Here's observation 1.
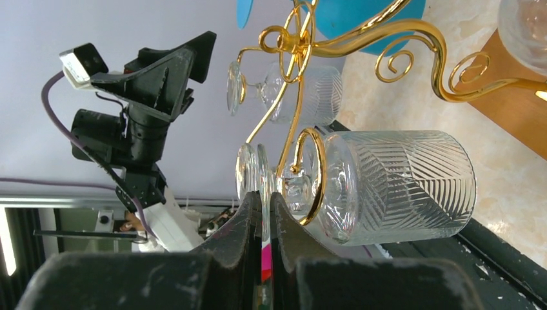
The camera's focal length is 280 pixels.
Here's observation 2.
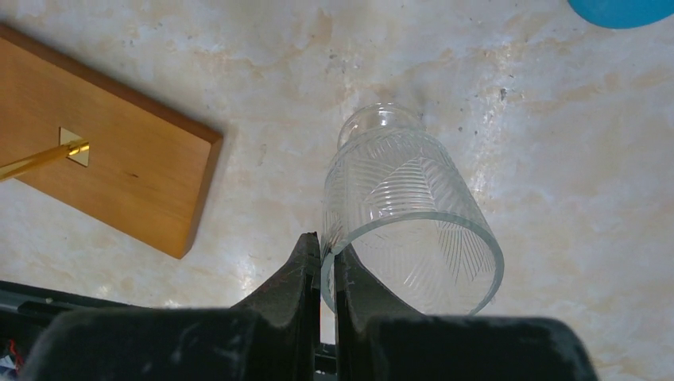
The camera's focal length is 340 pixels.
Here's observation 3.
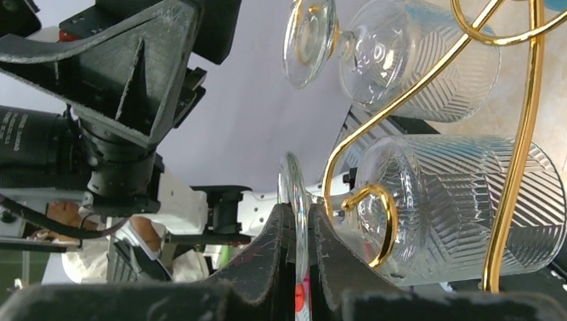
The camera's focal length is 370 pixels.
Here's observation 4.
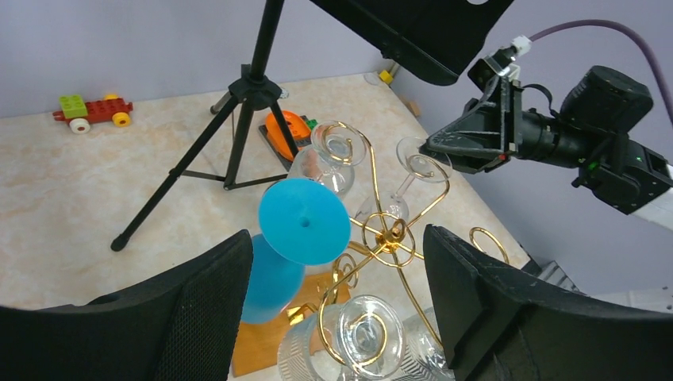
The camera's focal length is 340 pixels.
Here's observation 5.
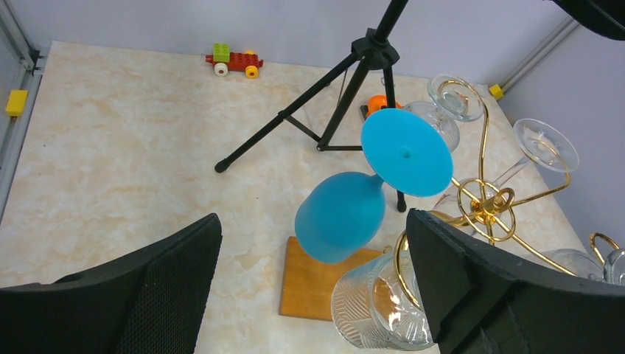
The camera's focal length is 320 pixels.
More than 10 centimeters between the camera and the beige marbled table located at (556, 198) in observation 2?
Yes.
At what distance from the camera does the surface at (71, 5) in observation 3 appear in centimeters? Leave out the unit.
54.4
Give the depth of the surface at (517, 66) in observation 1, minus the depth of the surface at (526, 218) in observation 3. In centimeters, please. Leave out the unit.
19.4
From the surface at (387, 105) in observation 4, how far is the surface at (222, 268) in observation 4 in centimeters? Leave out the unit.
96.2
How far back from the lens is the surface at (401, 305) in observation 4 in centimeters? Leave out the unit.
65.7
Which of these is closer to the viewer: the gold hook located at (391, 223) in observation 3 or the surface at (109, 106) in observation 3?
gold hook located at (391, 223) in observation 3
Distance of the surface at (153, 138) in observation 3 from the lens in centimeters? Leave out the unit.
21.6
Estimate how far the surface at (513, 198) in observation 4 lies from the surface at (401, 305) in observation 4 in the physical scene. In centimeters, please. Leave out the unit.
50.1
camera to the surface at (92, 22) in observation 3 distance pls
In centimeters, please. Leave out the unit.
26.2
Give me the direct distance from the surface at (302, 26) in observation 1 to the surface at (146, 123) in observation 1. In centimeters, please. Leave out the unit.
25.8
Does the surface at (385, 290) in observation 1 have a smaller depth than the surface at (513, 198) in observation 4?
Yes.
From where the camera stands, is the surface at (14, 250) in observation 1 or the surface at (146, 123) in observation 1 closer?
surface at (146, 123) in observation 1
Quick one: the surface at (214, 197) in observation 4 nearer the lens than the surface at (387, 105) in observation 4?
Yes.
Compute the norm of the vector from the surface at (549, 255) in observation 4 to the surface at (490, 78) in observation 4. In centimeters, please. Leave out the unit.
69.6
